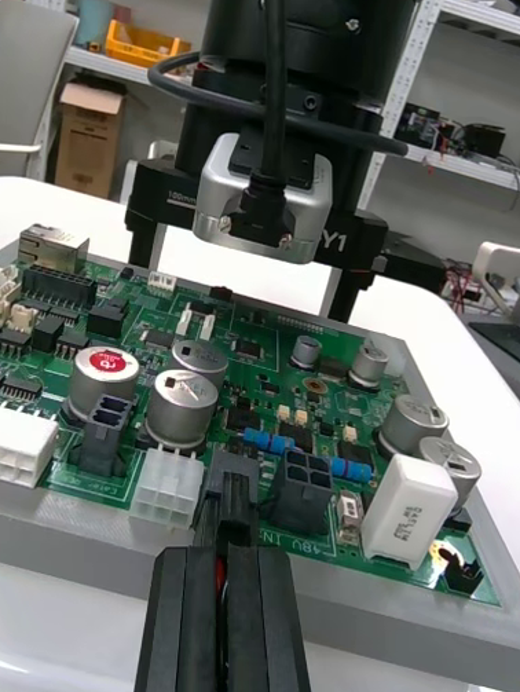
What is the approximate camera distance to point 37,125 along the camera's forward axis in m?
1.13

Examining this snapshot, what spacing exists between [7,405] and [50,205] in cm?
67.1

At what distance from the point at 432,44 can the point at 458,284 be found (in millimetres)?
1160

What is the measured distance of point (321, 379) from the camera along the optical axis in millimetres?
208

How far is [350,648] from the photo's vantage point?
0.12m

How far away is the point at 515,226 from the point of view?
2915mm

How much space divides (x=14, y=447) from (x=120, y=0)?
2.87 m

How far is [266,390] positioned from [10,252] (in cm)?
13.5

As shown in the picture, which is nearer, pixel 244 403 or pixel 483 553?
pixel 483 553

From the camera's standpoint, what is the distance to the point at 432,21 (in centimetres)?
213.5

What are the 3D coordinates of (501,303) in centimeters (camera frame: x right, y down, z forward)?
(81.5, -14.6, 185.2)

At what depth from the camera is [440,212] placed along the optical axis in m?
2.87

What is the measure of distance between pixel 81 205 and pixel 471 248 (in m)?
2.64

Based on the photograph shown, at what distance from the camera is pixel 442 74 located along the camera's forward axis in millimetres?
2591

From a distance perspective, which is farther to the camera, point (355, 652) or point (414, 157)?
point (414, 157)

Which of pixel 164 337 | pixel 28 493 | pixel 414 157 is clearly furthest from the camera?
pixel 414 157

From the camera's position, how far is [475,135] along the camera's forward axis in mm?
2645

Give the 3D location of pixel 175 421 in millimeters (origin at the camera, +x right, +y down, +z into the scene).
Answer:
(-22, 20, 143)

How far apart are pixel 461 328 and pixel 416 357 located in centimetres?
17.6

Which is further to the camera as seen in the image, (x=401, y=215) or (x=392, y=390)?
(x=401, y=215)

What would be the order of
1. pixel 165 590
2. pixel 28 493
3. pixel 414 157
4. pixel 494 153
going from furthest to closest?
pixel 494 153, pixel 414 157, pixel 28 493, pixel 165 590

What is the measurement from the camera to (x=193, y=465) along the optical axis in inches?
5.14

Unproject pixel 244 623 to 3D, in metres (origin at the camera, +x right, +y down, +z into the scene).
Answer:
(-0.003, 0.046, 0.091)
